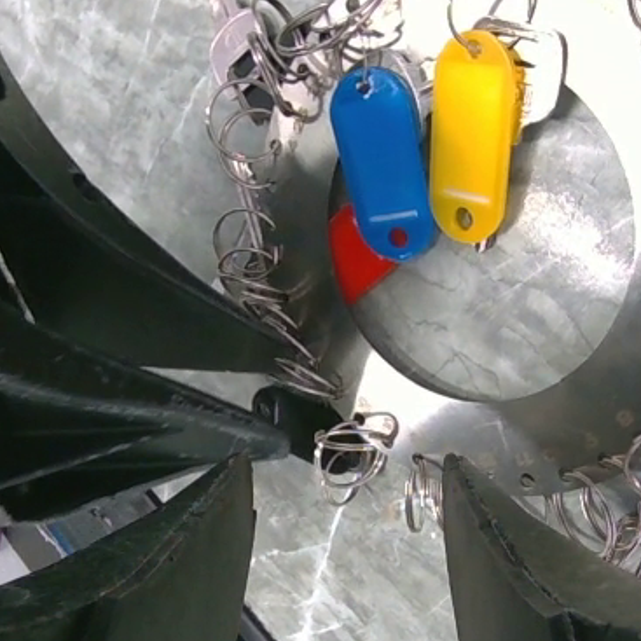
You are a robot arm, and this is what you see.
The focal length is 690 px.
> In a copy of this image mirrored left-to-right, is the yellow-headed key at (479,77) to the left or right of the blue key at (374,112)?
left
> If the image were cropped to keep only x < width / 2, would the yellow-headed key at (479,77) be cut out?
yes
